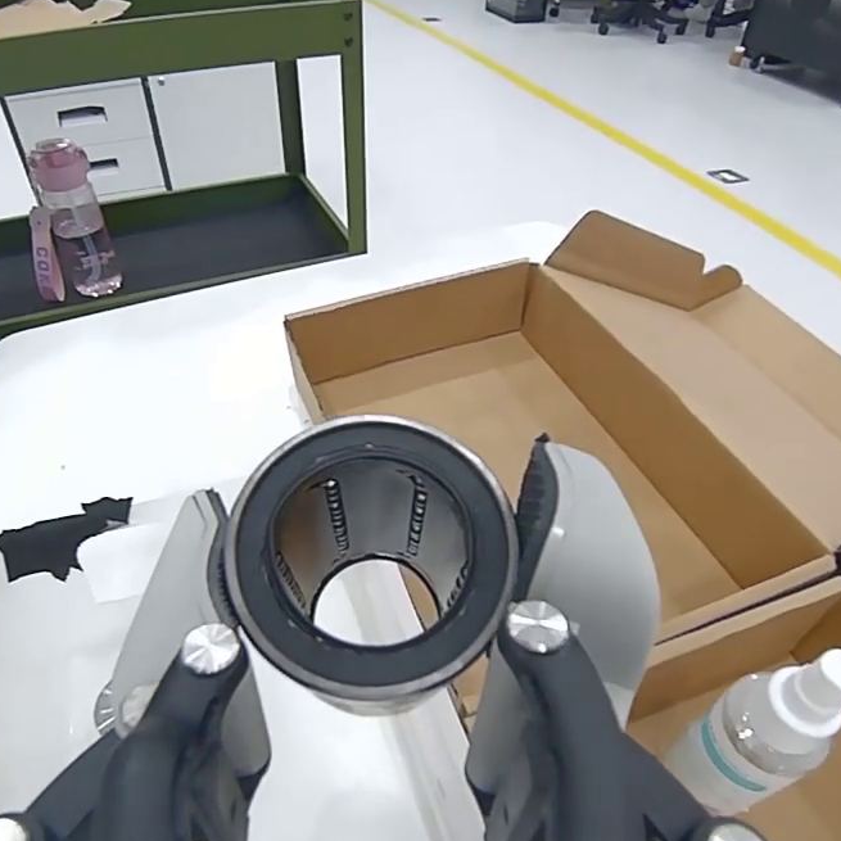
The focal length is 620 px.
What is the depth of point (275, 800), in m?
0.31
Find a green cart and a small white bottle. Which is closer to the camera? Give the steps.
Green cart: at (107, 49), depth ≈ 64.8 cm
Small white bottle: at (764, 726), depth ≈ 21.4 cm
Depths: 21.4 < 64.8
Closer to the camera: small white bottle
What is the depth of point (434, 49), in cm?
335.0
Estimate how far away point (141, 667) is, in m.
0.09
